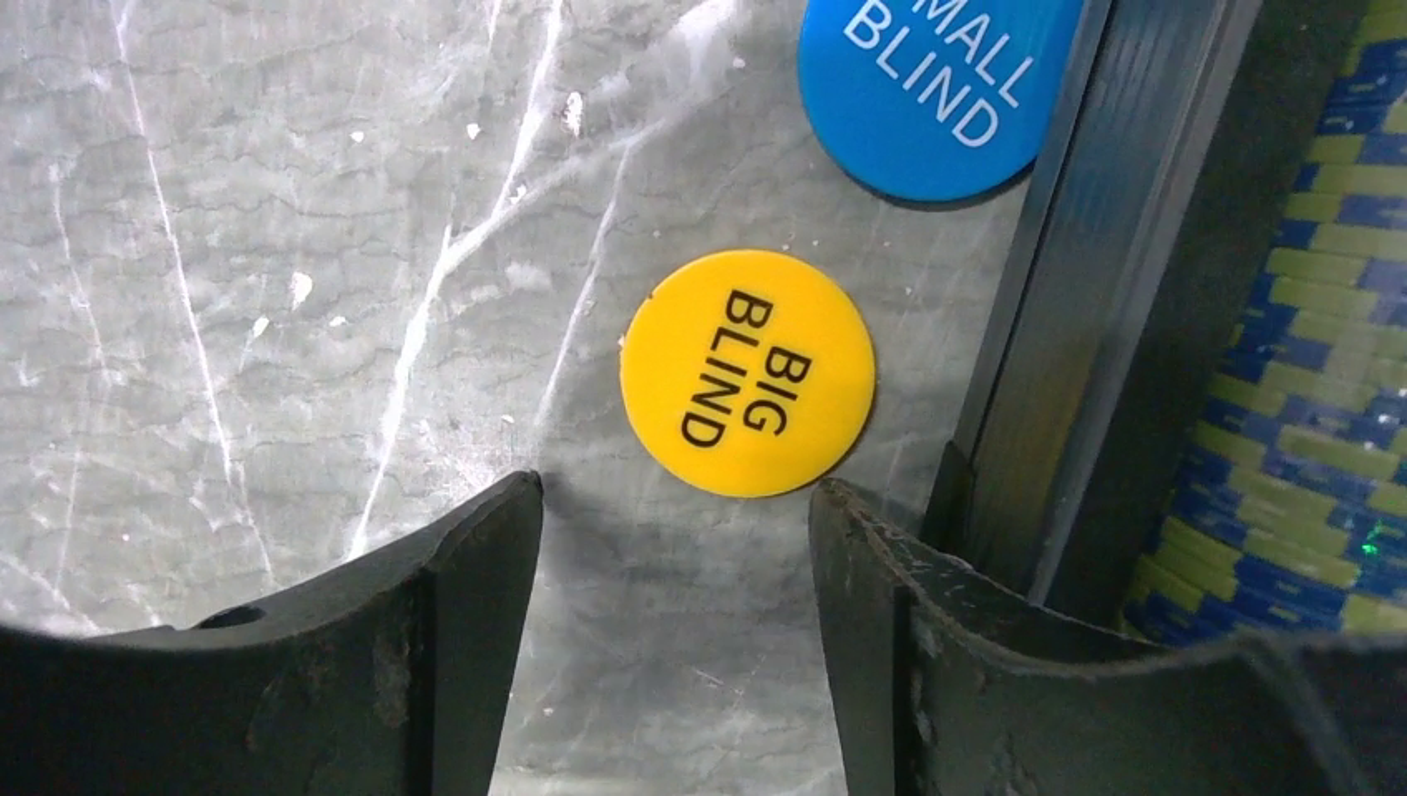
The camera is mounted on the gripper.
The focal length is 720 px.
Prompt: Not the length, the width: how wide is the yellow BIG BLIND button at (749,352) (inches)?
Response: 2.0 inches

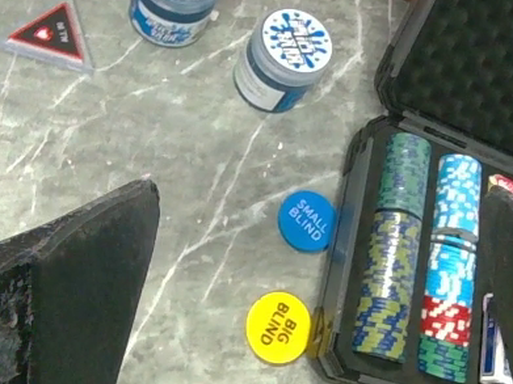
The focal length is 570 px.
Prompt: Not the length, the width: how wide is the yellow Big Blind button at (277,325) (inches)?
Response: 1.9 inches

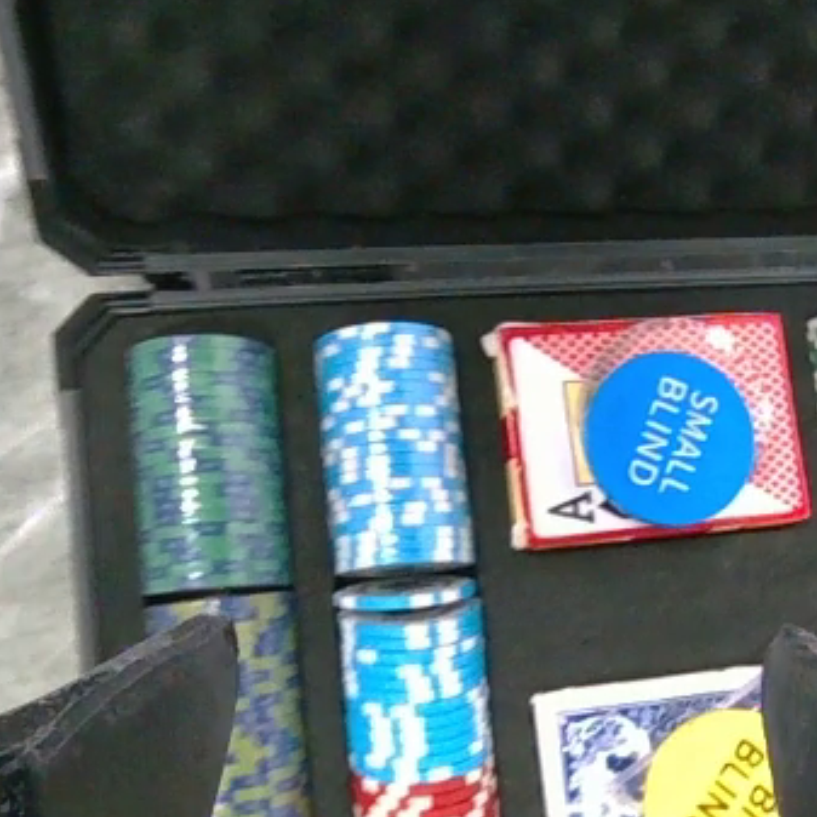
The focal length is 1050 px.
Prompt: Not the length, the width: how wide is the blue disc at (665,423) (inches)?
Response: 1.9 inches

